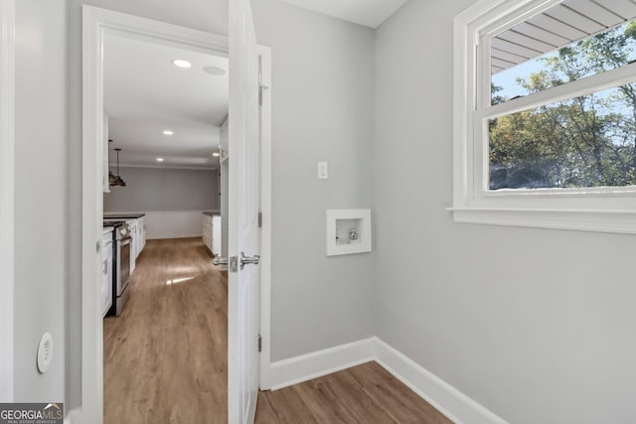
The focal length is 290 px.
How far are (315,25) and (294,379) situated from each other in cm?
234

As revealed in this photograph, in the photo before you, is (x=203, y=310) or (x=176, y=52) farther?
(x=203, y=310)

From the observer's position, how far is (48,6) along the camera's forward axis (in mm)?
1167

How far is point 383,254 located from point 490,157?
3.11 ft

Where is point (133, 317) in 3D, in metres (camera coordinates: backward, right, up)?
(-2.99, -1.93, -1.10)

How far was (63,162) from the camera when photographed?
1335 mm

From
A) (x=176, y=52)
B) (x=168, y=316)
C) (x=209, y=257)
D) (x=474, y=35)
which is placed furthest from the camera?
(x=209, y=257)

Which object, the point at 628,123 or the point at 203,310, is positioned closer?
the point at 628,123

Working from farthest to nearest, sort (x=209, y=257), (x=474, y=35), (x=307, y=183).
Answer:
(x=209, y=257)
(x=307, y=183)
(x=474, y=35)

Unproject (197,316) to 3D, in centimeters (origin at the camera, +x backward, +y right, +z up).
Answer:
(-303, -128, -111)

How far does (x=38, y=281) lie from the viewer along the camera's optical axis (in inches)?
43.0

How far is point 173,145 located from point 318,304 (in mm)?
6005

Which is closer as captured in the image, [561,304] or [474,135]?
[561,304]

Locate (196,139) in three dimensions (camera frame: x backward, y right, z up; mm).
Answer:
(-5918, -2522, 1503)

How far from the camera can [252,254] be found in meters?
1.50

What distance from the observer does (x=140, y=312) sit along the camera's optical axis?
3.12 metres

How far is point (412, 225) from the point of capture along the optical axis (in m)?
1.83

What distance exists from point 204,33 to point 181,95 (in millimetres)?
2304

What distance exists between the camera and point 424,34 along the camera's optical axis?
1.72 m

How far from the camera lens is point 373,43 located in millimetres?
2123

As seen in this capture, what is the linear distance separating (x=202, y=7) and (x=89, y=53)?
62 centimetres

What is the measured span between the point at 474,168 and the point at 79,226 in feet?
6.58

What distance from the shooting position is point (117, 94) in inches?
138
